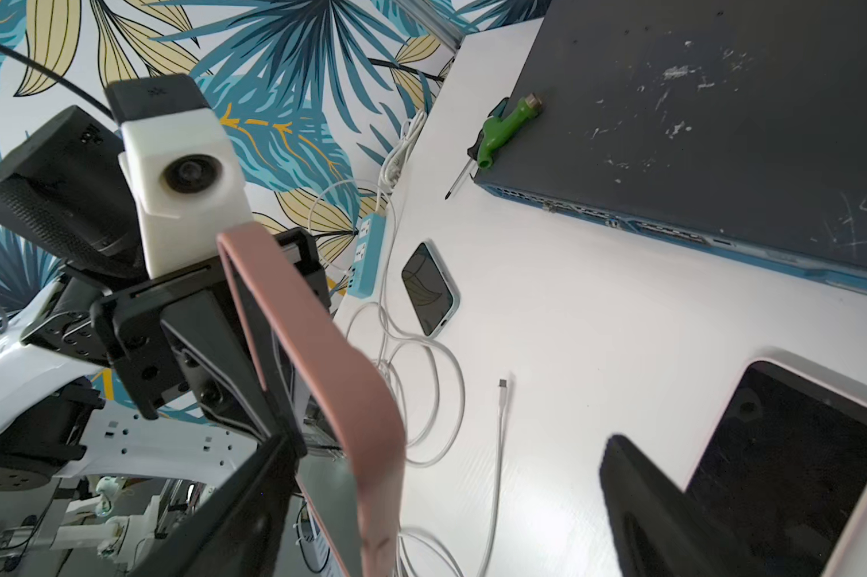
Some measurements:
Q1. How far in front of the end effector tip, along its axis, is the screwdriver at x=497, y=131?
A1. 43.5 cm

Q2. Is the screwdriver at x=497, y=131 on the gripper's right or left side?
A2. Right

